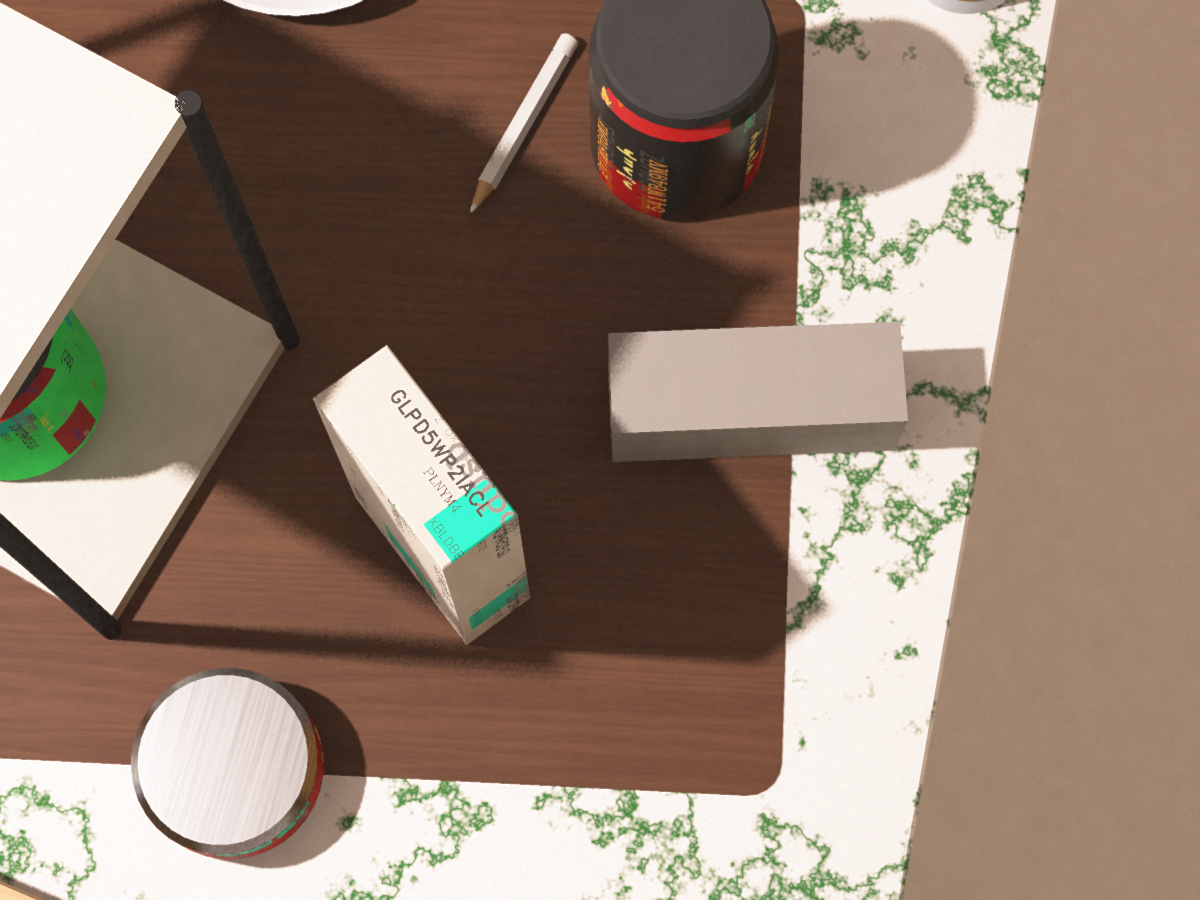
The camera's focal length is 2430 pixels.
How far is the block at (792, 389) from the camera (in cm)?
112.0
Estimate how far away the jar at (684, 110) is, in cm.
113.4
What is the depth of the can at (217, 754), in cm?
110.7
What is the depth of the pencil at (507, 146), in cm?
125.1
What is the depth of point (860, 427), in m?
1.13
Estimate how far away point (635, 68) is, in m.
1.08
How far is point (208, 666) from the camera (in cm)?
115.0
